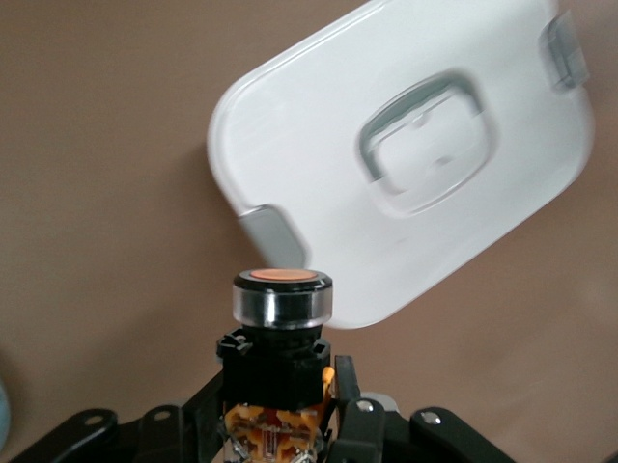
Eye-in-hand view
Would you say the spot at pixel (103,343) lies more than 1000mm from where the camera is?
No
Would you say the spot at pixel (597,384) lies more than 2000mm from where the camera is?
No
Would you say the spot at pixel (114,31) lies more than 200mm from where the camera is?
Yes
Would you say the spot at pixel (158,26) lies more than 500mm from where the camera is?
No
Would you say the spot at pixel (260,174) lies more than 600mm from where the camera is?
No
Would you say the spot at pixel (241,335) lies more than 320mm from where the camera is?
No
